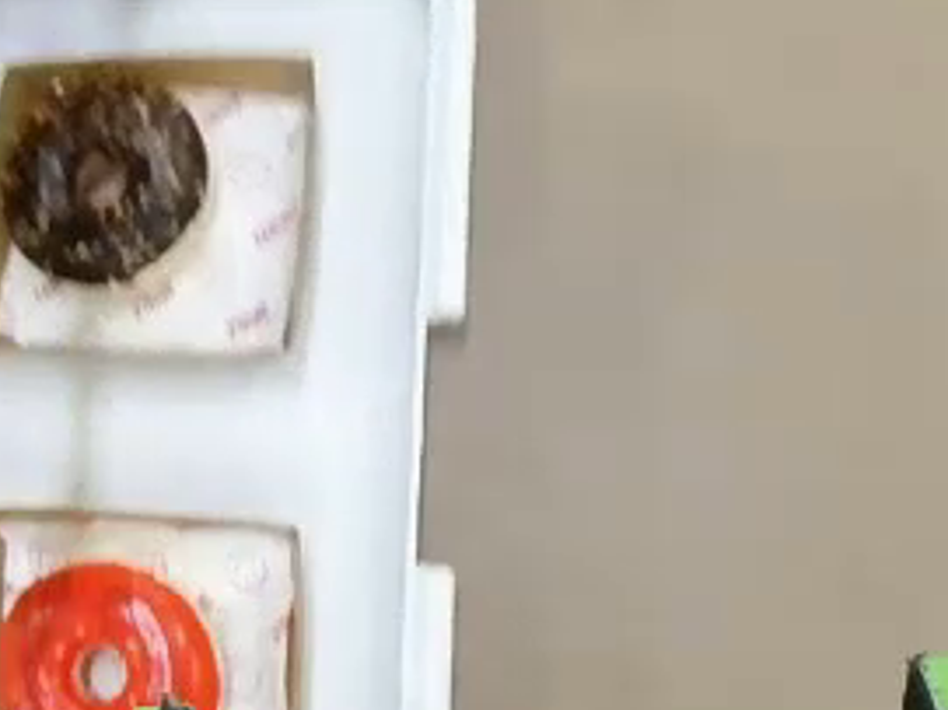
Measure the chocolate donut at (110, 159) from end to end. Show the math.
Physical span ~ 8.9 cm
Edge pixels: (70, 282), (138, 80)
Apparent span = sqrt((138 - 70)**2 + (282 - 80)**2) = 213 px
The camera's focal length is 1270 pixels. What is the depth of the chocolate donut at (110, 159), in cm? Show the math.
Distance = focal length * physical span / apparent span = 1270 * 8.9 / 213 = 53.1 cm
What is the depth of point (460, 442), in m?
0.513
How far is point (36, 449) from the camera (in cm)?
52.0
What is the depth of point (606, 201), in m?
0.531
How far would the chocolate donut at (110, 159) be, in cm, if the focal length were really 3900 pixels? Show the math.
Distance = focal length * physical span / apparent span = 3900 * 8.9 / 213 = 163.0 cm
